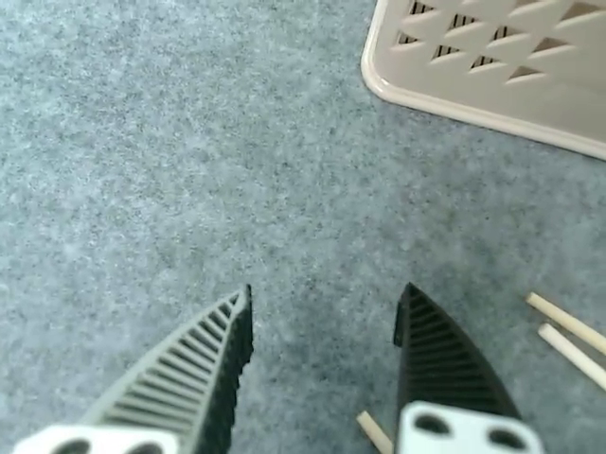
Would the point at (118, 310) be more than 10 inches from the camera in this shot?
no
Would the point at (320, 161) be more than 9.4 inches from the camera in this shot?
no
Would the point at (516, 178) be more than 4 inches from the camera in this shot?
yes
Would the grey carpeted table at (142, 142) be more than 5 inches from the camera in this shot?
yes
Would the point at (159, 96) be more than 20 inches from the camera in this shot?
no
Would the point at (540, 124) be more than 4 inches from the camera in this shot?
yes
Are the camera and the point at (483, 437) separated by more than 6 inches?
no
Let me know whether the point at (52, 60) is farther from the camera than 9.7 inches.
no
